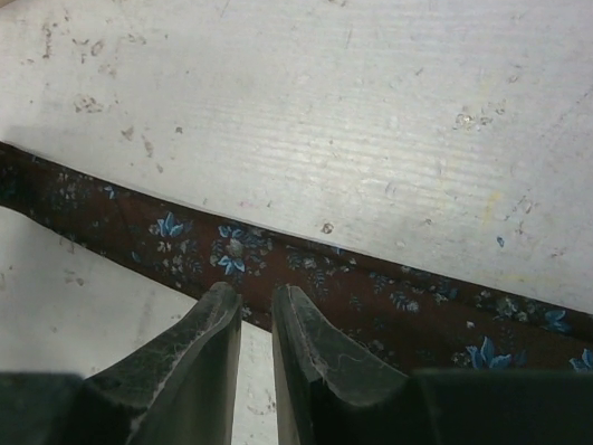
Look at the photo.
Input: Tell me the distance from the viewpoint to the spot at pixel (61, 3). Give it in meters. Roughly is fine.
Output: It's roughly 0.28 m from the lens.
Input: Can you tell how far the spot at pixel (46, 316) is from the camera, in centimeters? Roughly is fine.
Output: 27 cm or so.
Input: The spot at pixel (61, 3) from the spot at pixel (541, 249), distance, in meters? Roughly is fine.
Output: Looks like 0.29 m.
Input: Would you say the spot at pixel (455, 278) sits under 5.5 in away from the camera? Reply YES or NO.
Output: NO.
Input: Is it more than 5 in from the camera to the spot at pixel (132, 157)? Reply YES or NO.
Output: YES.
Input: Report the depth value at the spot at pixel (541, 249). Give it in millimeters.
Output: Maybe 193 mm.
